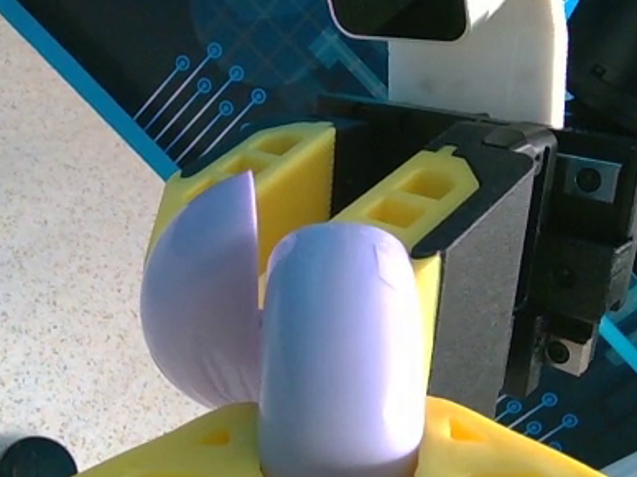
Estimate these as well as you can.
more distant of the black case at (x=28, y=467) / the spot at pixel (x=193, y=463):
The black case at (x=28, y=467).
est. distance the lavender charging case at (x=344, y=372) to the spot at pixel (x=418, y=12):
106 mm.
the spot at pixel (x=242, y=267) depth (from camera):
106 mm.
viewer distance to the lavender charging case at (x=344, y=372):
71 mm.
